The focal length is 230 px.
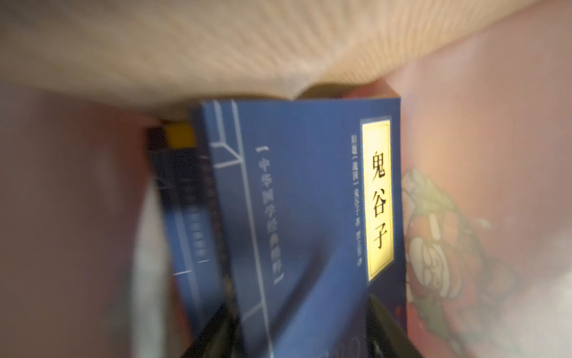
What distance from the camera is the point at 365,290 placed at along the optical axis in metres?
0.13

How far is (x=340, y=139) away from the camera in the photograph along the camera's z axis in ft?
0.34

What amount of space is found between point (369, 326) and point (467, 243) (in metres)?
0.08

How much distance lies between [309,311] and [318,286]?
1.0 cm

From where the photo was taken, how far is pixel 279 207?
86mm

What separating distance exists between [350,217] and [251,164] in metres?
0.06

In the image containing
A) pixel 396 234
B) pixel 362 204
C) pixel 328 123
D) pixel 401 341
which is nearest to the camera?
pixel 401 341

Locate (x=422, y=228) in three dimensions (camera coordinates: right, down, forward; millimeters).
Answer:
(86, 29, 137)

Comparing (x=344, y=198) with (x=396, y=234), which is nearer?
(x=344, y=198)

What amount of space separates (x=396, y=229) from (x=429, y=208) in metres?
0.02

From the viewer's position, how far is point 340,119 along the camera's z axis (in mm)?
101

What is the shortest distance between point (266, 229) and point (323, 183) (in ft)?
0.11

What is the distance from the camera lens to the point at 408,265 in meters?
0.15

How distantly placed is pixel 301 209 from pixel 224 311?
0.04 m

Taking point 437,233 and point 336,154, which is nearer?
point 336,154

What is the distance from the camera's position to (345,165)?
0.11 metres

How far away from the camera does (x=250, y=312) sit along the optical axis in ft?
0.27

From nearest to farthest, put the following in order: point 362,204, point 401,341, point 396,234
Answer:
1. point 401,341
2. point 362,204
3. point 396,234

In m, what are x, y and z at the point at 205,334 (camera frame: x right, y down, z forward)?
(-0.025, 0.047, 0.075)

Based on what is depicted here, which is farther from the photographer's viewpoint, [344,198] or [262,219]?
[344,198]

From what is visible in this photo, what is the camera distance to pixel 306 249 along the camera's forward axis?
0.320 ft

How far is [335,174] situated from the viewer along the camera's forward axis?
10.3 cm

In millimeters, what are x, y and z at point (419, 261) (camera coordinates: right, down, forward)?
(87, 50, 143)
